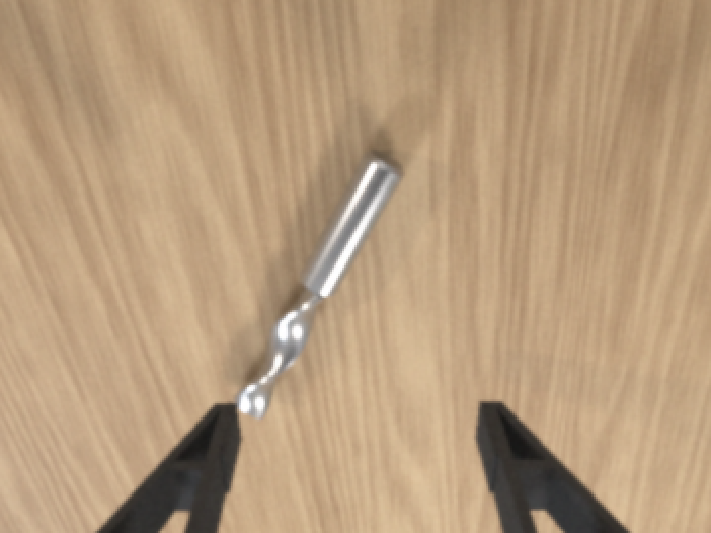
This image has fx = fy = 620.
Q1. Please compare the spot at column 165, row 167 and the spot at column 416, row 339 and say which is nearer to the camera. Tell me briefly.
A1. The spot at column 165, row 167, it seems.

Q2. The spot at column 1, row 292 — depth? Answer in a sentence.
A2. It's about 14.9 centimetres away.

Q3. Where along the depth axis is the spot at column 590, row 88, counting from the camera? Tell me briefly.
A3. About 13.5 centimetres from the camera.

